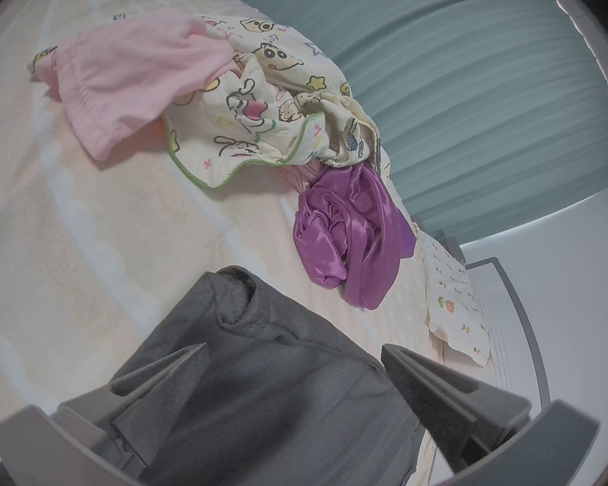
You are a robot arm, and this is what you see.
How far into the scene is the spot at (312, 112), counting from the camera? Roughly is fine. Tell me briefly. Approximately 16 cm.
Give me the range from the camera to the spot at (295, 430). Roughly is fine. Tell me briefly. The depth is 10 cm.
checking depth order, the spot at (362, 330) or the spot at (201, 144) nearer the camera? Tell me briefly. The closer one is the spot at (201, 144).
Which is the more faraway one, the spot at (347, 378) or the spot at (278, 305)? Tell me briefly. I'd go with the spot at (347, 378).
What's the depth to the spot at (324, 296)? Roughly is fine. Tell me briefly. Roughly 19 cm from the viewpoint.
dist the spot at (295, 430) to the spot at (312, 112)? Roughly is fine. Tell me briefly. Estimated: 26 cm.
